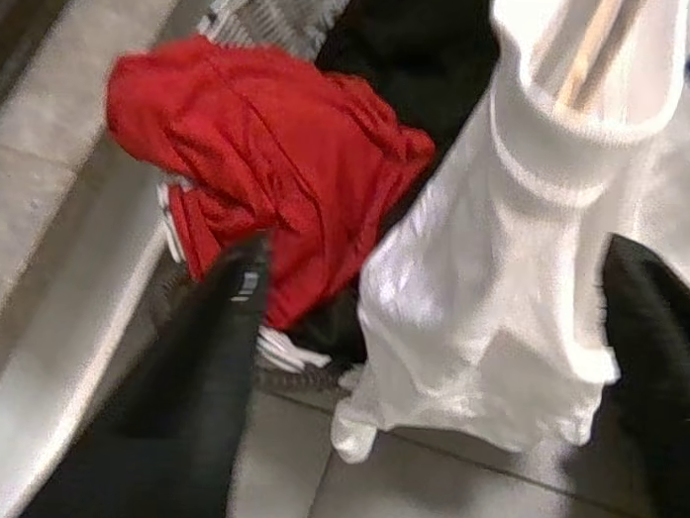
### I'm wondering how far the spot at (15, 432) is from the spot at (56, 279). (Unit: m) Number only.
0.138

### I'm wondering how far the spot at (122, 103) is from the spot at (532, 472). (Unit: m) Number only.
0.520

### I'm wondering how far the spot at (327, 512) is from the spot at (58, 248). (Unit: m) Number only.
0.369

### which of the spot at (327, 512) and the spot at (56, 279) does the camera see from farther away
spot at (327, 512)

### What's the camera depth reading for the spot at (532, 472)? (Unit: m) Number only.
0.654

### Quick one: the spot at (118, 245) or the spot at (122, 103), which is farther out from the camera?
spot at (118, 245)

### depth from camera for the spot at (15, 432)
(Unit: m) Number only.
0.556

